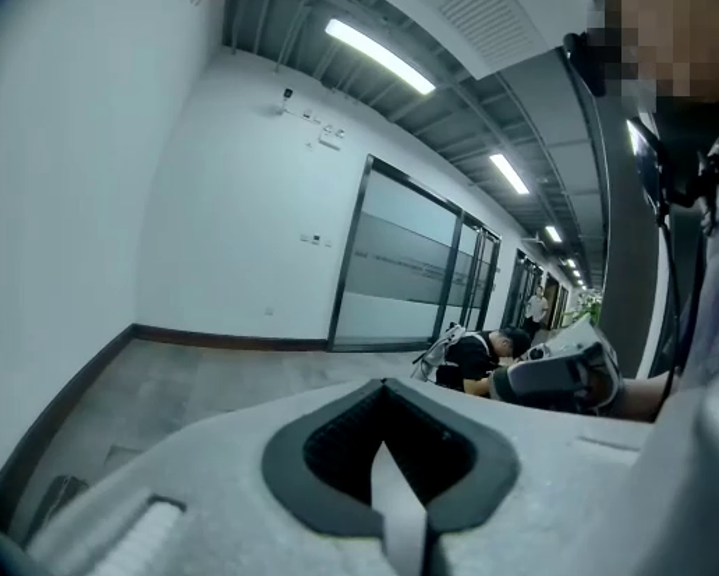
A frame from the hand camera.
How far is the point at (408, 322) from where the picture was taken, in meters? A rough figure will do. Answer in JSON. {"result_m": 3.31}
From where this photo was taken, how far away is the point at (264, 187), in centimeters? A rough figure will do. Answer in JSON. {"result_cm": 204}
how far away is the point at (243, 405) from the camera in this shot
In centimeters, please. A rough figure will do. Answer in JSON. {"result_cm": 137}
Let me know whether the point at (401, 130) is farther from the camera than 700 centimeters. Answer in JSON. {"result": false}
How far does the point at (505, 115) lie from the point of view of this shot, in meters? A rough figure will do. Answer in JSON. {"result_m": 1.75}
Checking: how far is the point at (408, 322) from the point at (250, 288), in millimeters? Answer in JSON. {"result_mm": 2343}
